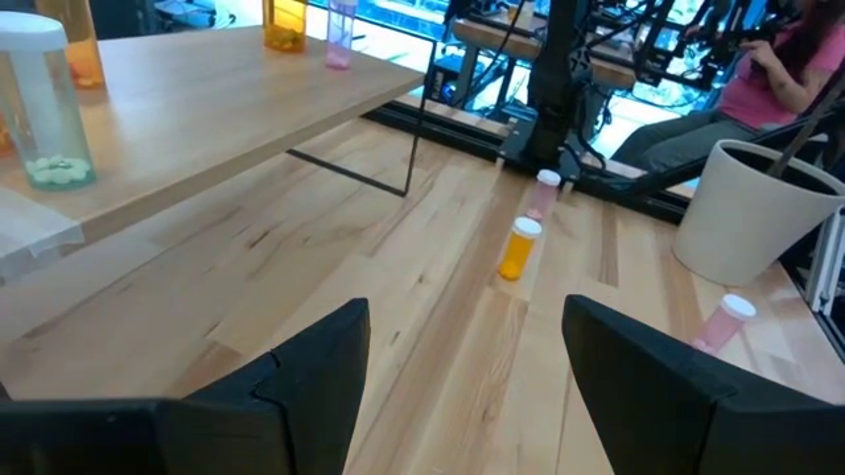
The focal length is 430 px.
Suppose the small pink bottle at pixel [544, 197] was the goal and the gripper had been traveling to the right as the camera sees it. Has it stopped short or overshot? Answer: Stopped short
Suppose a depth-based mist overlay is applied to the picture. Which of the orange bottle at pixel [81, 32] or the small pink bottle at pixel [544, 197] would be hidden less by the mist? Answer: The orange bottle
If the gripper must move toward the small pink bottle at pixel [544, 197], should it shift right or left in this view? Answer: Right
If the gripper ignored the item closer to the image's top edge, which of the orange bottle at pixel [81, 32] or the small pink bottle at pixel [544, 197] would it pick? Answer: The small pink bottle
